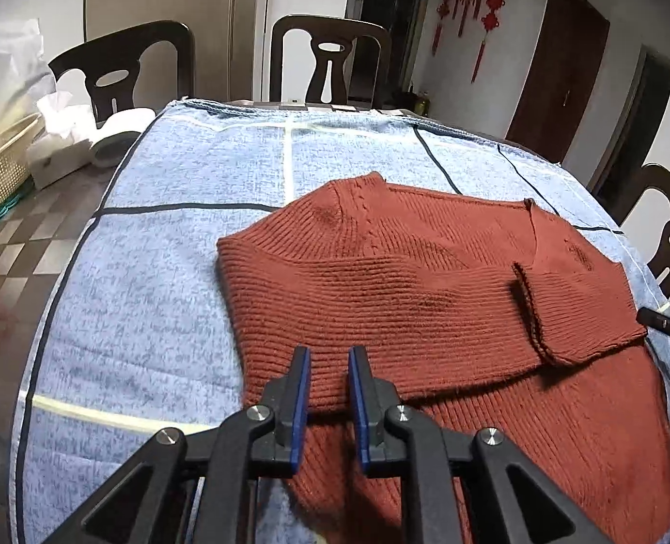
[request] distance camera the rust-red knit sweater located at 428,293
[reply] Approx. 6.5 in
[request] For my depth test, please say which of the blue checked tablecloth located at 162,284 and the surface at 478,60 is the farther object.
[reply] The surface at 478,60
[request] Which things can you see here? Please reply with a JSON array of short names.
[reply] ["sweater", "tablecloth", "table", "chairs", "basket", "tissues", "red hanging decorations", "door", "gripper"]
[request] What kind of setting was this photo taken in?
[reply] It looks like a dining area inside a home.
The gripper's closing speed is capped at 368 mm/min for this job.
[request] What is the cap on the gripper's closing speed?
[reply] The gripper's closing speed is capped at 368 mm/min.
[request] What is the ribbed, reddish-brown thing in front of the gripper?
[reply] It is a knit sweater, with part of it folded over.
